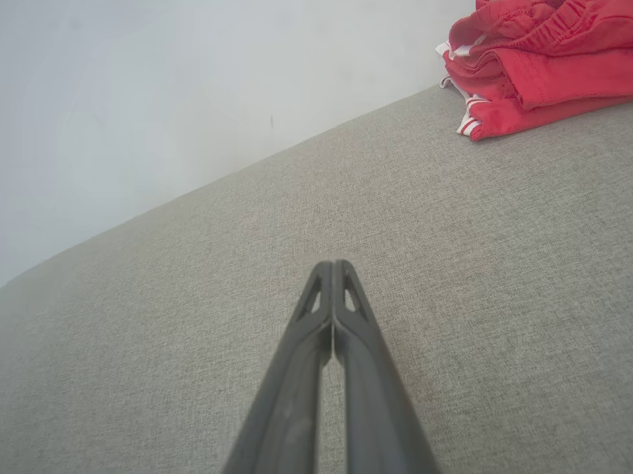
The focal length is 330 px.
**Question:** Please report how much more distance separates the camera from the spot at (76, 353) than from the garment seen at (581, 52). (in inches) Digits only.
**Answer:** 1.7

**Question:** How much more remote from the camera is the spot at (450, 97) than the spot at (426, 338)? (in inches) Digits only.
**Answer:** 7.5

**Question:** Give the depth of the spot at (86, 439) relative to the camera. (in inches) Digits only.
**Answer:** 7.7

**Question:** How far is the spot at (526, 111) located from the garment seen at (581, 52)? (in inches) Digits only.
**Answer:** 2.0

**Question:** Check which of the spot at (587, 429) and the spot at (526, 111) is farther from the camera.
**Answer:** spot at (526, 111)

**Question:** Please give distance of the spot at (587, 429) from the spot at (300, 62). (in inches) Digits only.
**Answer:** 22.7

**Question:** How far do you reckon the spot at (426, 338) is from the spot at (86, 439)? (in inches) Digits only.
**Answer:** 8.4

**Question:** Tell me the distance from the camera to the spot at (300, 62). (in inches) Digits only.
**Answer:** 21.4

